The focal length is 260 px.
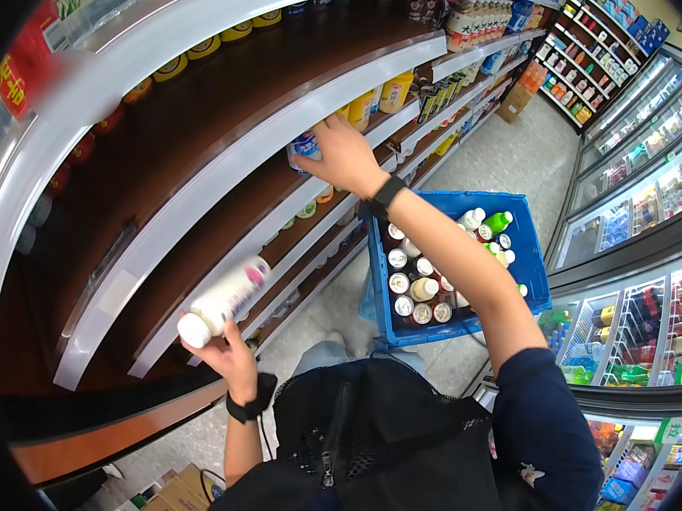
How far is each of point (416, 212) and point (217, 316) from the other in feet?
0.858

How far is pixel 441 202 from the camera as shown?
82.5cm

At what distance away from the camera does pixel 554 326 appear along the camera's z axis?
105.4 centimetres

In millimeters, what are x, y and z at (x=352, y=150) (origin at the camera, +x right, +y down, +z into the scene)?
(14, -132, 311)

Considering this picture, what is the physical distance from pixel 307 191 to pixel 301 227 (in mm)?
231

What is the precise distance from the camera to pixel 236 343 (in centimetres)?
29.6

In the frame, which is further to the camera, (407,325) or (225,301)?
(407,325)

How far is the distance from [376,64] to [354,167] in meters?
0.165

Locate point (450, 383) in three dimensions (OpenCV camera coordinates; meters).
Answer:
(0.607, 0.724, 1.256)

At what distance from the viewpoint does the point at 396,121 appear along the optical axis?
562 millimetres

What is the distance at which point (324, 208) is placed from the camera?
0.713 m

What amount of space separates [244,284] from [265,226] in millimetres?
133

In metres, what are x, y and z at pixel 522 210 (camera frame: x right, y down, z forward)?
(0.644, -0.157, 0.764)

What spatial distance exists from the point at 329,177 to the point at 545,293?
825 mm

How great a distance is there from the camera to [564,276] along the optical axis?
108.0 cm

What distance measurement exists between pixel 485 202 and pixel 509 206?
0.126 meters

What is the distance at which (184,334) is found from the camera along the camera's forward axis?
25.0 cm

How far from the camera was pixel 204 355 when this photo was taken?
27.4cm

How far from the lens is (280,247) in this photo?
674 mm
